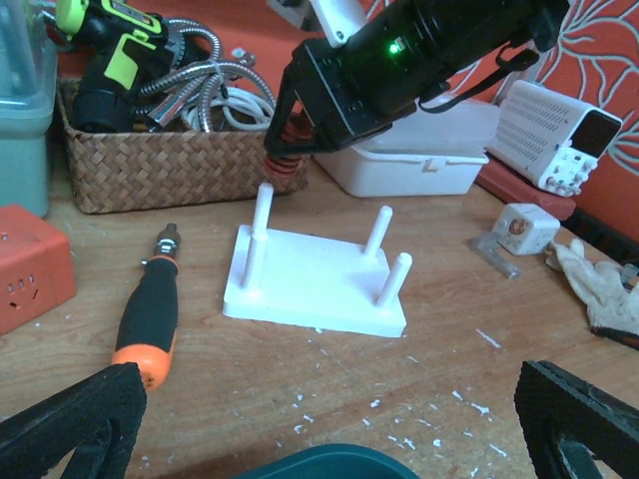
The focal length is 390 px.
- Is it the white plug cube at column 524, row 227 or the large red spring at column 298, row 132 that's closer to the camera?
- The large red spring is in front.
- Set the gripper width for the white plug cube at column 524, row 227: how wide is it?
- 7.6 centimeters, roughly.
